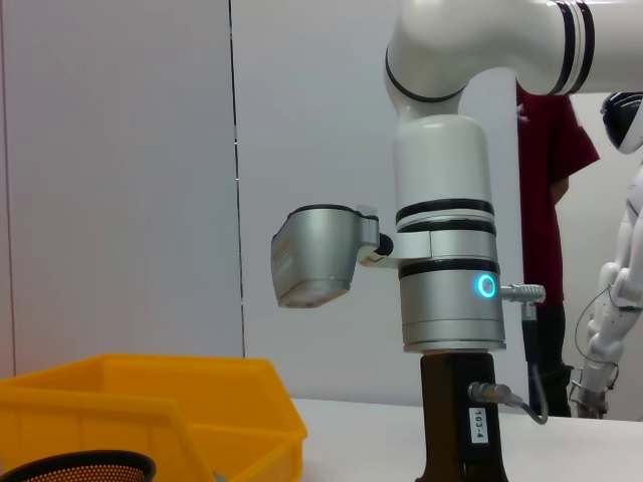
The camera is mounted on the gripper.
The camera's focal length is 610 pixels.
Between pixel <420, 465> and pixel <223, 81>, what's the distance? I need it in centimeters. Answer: 59.0 centimeters
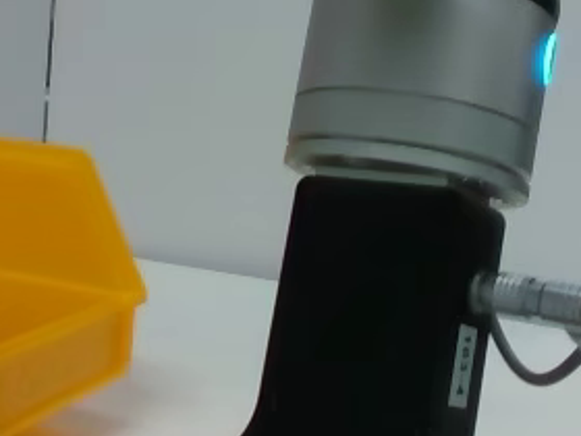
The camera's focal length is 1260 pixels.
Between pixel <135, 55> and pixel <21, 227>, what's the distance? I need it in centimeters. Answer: 36.3 centimeters
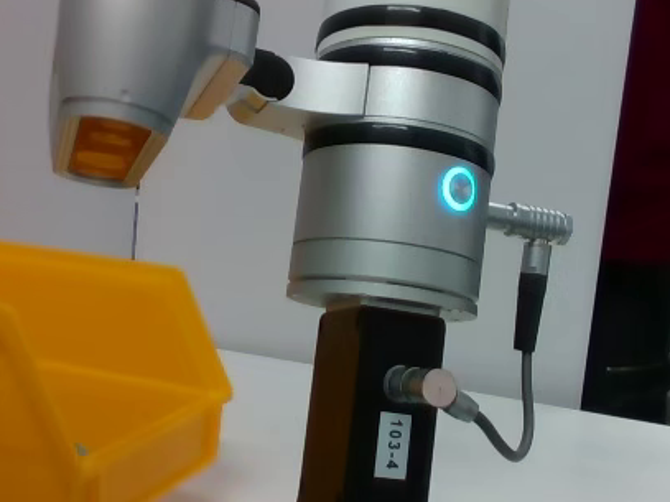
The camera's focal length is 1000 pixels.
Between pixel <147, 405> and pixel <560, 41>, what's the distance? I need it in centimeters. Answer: 46.2 centimeters
